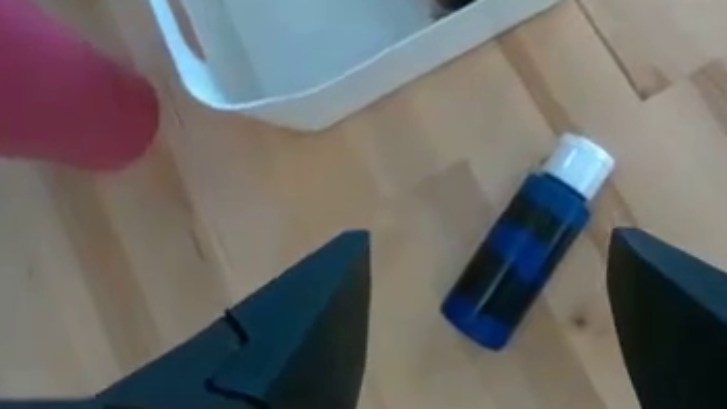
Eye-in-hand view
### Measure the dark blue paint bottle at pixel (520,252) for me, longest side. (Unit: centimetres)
Roughly 10.1 cm

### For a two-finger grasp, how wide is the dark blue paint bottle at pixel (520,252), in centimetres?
Roughly 3.1 cm

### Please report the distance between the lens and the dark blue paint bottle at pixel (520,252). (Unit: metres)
Roughly 0.289 m

